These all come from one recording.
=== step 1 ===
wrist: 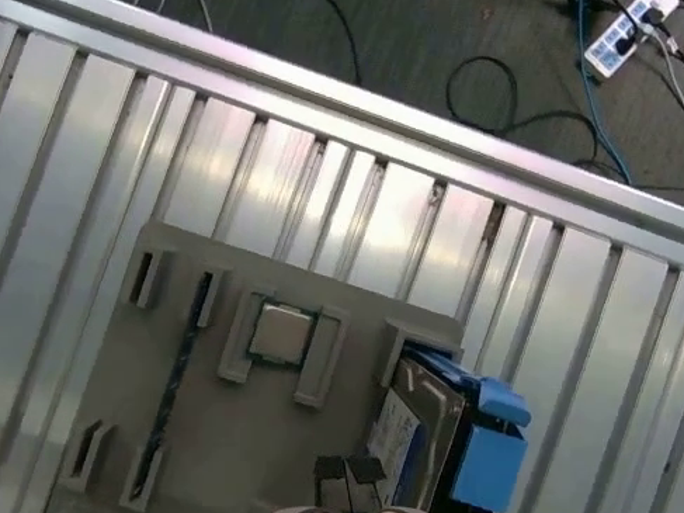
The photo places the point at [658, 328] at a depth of 368 millimetres.
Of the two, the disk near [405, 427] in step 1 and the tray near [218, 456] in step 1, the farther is the tray.
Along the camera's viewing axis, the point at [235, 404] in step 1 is 332 millimetres out.
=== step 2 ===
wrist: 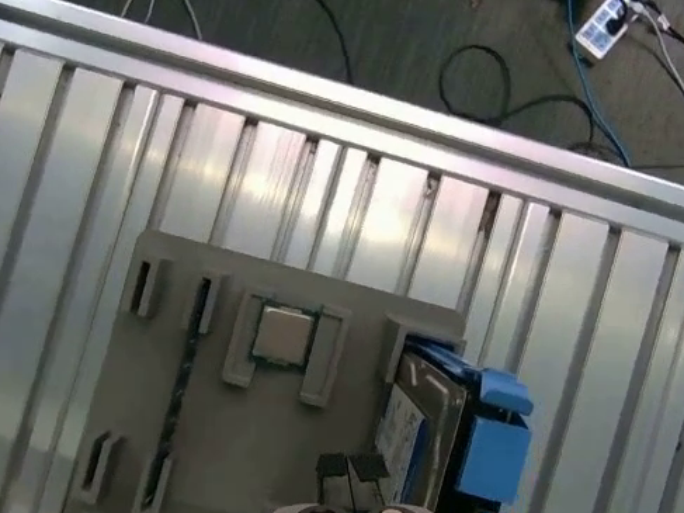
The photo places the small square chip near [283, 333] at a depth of 327 millimetres.
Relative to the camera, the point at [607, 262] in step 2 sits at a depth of 364 millimetres.
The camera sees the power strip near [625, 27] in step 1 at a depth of 1232 millimetres.
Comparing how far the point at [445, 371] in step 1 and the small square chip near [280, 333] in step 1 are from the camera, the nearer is the point at [445, 371] in step 1.
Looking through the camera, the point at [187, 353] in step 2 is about 316 millimetres away.
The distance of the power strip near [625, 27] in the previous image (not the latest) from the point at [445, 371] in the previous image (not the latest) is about 1263 millimetres.
